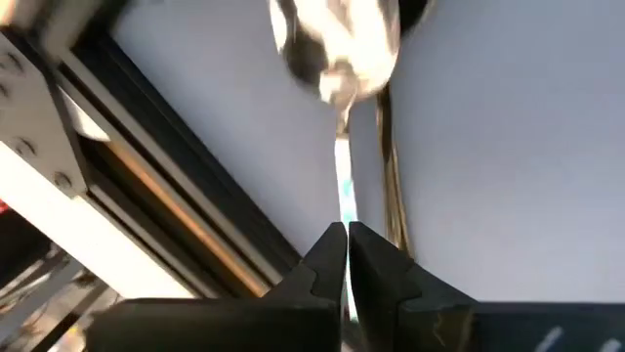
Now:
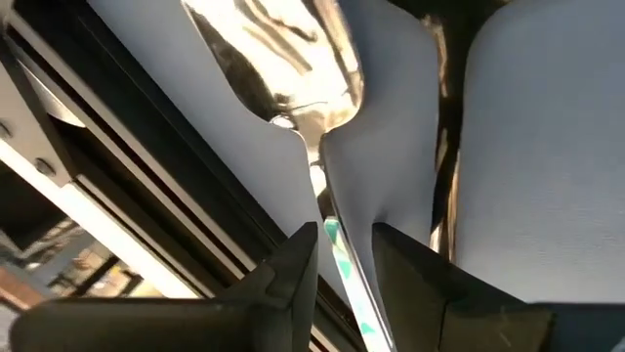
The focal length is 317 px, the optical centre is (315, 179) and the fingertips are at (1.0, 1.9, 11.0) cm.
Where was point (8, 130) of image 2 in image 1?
[33, 150]
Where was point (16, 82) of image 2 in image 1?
[56, 104]
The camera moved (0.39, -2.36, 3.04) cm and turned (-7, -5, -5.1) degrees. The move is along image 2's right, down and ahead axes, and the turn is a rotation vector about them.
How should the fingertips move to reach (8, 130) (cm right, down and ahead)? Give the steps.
Same point in image 1: (33, 150)
Lens distortion: small
With the camera's turn undone = (33, 150) rotated by (7, 5, 5.1) degrees = (79, 91)
Parallax in x = 79 - 8 = 71 px
Pixels from centre = 79 - 315 = -236 px
Depth = (focal length · move right - pixels from centre · move ahead) / parallax = (317 · 0.39 - (-236) · 3.04) / 71 = (123.63 - (-717.44)) / 71 = 841.07 / 71 = 11.8 cm
Right of the camera ≈ -11.6 cm
Down from the camera ≈ -1.8 cm
From the fingertips = (right, down, depth) - fingertips = (-11.6, -1.8, 11.8) - (1.0, 1.9, 11.0) = (-12.6, -3.7, 0.8) cm
Between the fingers? no
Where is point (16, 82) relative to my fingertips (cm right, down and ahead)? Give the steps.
Same point in image 1: (56, 104)
Lens distortion: small
With the camera's turn undone = (56, 104) rotated by (7, 5, 5.1) degrees = (99, 47)
Parallax in x = 99 - 16 = 83 px
Pixels from centre = 99 - 315 = -216 px
Depth = (focal length · move right - pixels from centre · move ahead) / parallax = (317 · 0.39 - (-216) · 3.04) / 83 = (123.63 - (-656.64)) / 83 = 780.27 / 83 = 9.4 cm
Right of the camera = (x - centre x) · depth / focal length = (16 - 315) · 9.4 / 317 = -8.9 cm
Down from the camera = (y - centre y) · depth / focal length = (82 - 179) · 9.4 / 317 = -2.9 cm
From the fingertips = (right, down, depth) - fingertips = (-8.9, -2.9, 9.4) - (1.0, 1.9, 11.0) = (-9.9, -4.8, -1.6) cm
Between the fingers? no
